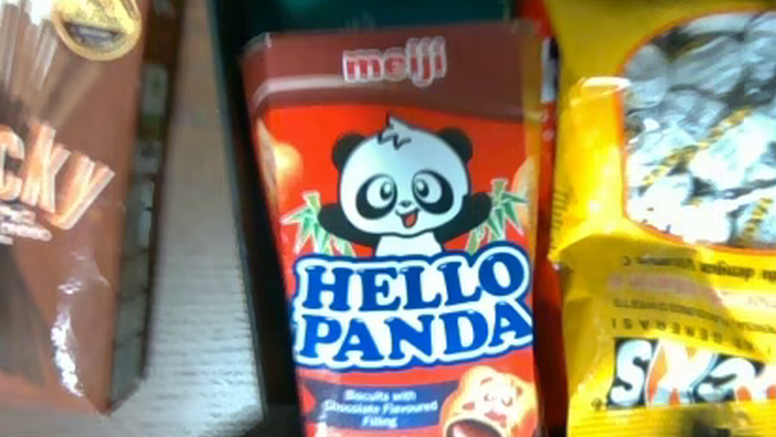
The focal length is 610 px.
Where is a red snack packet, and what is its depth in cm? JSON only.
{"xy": [390, 108], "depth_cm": 14.3}
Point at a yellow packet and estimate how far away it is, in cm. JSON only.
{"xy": [709, 200], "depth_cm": 19.0}
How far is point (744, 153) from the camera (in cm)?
18.5
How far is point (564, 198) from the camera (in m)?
0.19
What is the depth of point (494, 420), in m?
0.16
